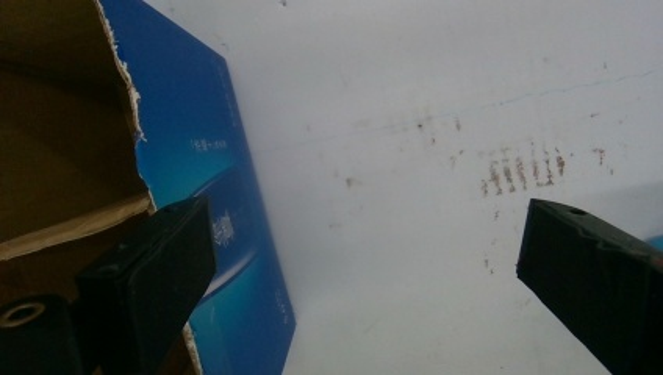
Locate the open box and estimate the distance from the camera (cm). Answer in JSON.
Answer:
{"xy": [69, 116], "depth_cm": 22.6}

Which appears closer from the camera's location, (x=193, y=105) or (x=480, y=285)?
(x=193, y=105)

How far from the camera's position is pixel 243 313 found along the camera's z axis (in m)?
0.206

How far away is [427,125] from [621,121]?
0.527ft

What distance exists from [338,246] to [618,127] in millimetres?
257

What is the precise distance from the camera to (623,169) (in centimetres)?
28.7

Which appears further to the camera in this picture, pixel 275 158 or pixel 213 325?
pixel 275 158

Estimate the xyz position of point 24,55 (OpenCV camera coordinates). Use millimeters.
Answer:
(-171, -74, 188)

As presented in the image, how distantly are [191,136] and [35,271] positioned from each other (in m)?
0.109

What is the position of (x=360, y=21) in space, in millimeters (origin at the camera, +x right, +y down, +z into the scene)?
(23, -135, 274)

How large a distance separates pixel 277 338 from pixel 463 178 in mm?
201

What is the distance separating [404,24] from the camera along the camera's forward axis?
27.3 cm

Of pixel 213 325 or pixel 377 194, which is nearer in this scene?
pixel 213 325

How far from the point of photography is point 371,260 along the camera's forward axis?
1.010 ft

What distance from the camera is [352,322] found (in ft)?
1.047

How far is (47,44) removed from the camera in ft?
0.608

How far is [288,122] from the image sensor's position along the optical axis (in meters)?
0.290

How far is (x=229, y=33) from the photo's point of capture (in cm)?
27.9
